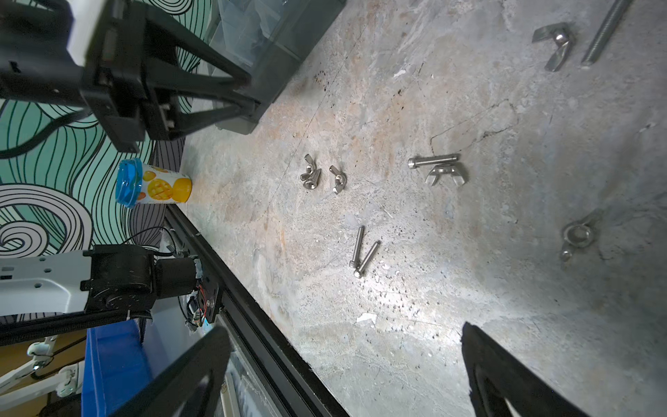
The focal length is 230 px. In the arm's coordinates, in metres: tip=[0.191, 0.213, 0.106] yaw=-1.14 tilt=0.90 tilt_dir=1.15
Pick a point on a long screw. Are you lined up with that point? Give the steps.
Long screw: at (360, 232)
Spot straight below the gripper: (429, 299)
Error right in the image: about -0.059 m
Error up in the image: about 0.048 m
Image right, in the arm's axes = (cos(yaw), sin(yaw)) = (cos(-1.14), sin(-1.14)) = (0.418, -0.909)
Image up, in the arm's axes = (-sin(yaw), cos(yaw)) = (0.909, 0.418)
Move = error right * image right + error up * image up = -0.059 * (0.418, -0.909) + 0.048 * (0.909, 0.418) = (0.019, 0.074) m
Target = tip + move = (0.191, 0.213) + (0.019, 0.074) = (0.210, 0.287) m
Distance to move = sqrt(0.019^2 + 0.074^2) = 0.076 m
Lined up (within 0.02 m)? 0.076 >= 0.02, so no
